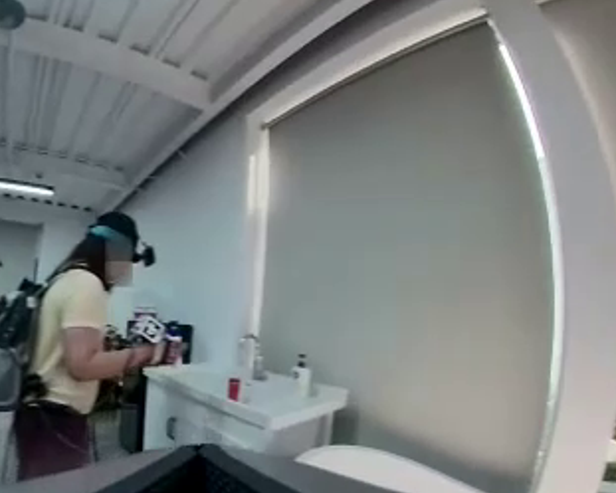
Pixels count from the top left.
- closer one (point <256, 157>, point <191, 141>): point <256, 157>
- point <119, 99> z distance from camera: 2.2 meters
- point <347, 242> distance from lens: 1.7 meters
